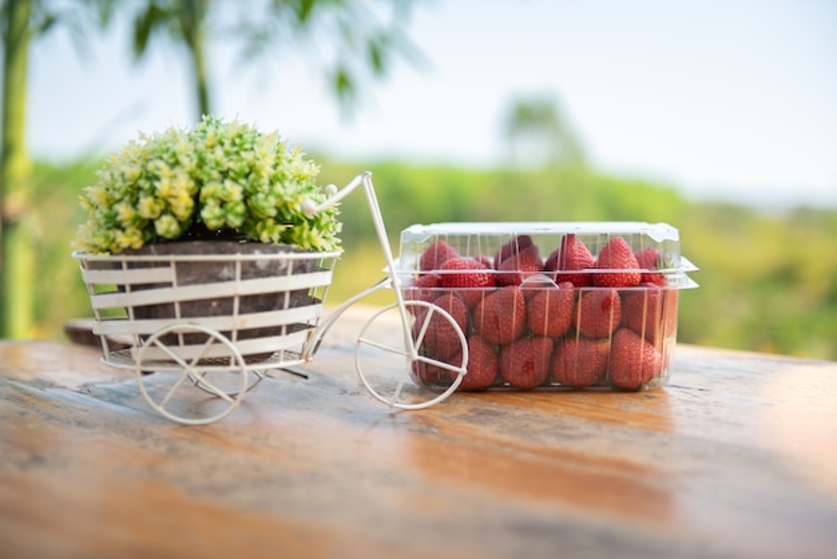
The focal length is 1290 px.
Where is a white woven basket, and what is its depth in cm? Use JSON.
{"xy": [210, 301], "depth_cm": 71.9}
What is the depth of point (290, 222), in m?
0.760
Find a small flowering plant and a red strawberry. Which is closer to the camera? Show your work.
Small flowering plant: pixel (206, 191), depth ≈ 71.1 cm
Red strawberry: pixel (441, 326), depth ≈ 79.9 cm
Depths: 71.1 < 79.9
Closer to the camera: small flowering plant
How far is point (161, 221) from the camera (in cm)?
70.8
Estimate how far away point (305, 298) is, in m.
0.761
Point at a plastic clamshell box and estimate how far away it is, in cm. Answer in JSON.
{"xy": [547, 302], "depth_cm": 79.5}
